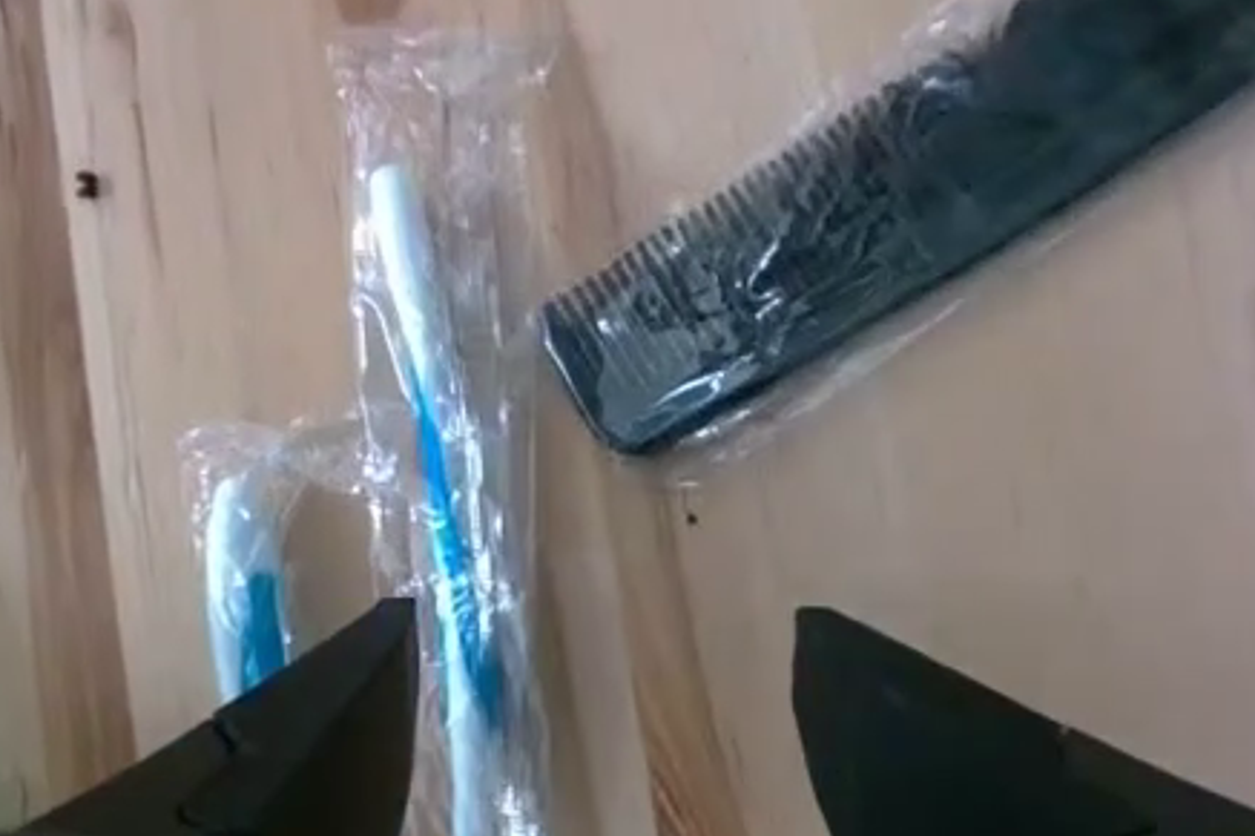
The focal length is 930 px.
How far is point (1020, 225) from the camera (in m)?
0.143
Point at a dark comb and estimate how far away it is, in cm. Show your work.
Location: (888, 150)
Endpoints: (899, 71), (1012, 241)
Size in pixels = √((1012 − 899)² + (241 − 71)²) = 204 px
Physical size ≈ 3.3 cm
Depth = focal length × physical size / size in pixels = 930 × 3.3 / 204 = 15.0 cm
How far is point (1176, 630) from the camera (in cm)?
14.0
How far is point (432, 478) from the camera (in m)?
0.156
